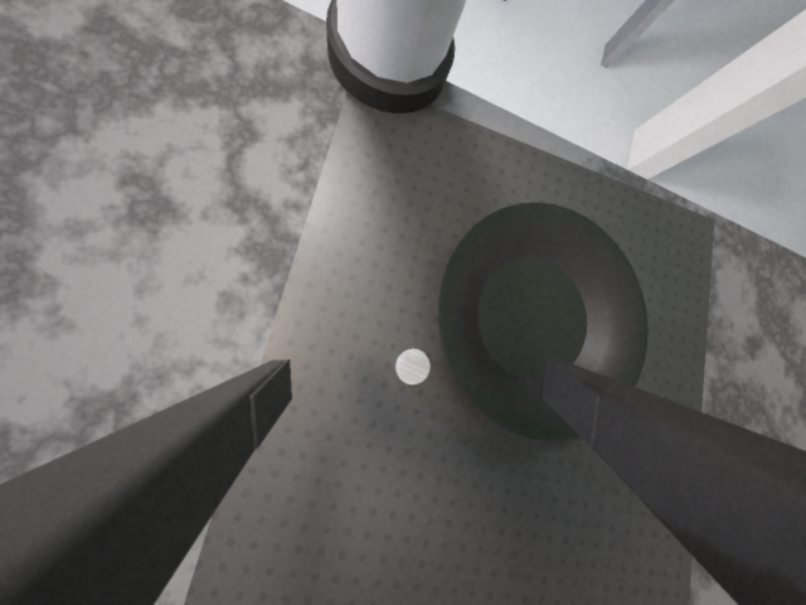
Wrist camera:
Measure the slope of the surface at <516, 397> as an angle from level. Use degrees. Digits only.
29

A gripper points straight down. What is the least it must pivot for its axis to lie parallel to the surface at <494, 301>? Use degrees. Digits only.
90

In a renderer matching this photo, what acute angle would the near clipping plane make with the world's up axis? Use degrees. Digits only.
76

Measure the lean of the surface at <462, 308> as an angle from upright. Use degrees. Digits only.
61

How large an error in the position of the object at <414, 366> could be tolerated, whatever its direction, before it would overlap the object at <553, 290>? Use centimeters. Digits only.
1.9

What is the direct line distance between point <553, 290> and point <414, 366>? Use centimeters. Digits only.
11.9

